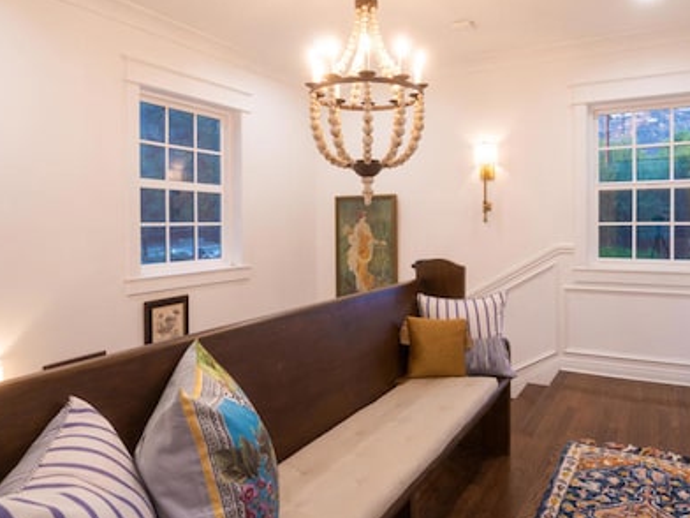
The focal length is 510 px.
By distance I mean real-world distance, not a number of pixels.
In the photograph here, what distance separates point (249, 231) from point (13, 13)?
2.11 metres

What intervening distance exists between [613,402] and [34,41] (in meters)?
4.13

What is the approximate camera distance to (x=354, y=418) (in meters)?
2.25

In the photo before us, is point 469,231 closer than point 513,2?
No

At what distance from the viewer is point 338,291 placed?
5.10m

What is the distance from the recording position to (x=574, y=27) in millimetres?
3417

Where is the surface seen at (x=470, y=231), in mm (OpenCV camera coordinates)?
(1107, -241, 4345)

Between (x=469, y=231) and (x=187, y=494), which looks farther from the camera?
(x=469, y=231)

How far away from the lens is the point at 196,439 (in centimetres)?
125

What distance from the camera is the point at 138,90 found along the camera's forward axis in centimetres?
346

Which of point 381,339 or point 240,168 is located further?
point 240,168

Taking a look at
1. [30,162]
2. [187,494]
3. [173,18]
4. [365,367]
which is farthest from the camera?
[173,18]

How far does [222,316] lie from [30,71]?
2.06 m

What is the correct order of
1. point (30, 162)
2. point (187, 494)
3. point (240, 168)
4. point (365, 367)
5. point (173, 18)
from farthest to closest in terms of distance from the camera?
point (240, 168), point (173, 18), point (30, 162), point (365, 367), point (187, 494)

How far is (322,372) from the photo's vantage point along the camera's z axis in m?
2.16

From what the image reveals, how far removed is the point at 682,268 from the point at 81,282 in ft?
13.3

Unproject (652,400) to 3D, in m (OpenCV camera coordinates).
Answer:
(2.07, 0.95, 3.31)

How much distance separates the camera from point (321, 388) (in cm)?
214

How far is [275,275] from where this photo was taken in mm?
4679

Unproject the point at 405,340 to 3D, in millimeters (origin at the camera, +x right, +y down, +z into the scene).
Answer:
(333, 428, 2720)

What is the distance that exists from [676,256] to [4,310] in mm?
4361

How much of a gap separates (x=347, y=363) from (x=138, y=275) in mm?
1868

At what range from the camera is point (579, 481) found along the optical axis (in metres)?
2.38
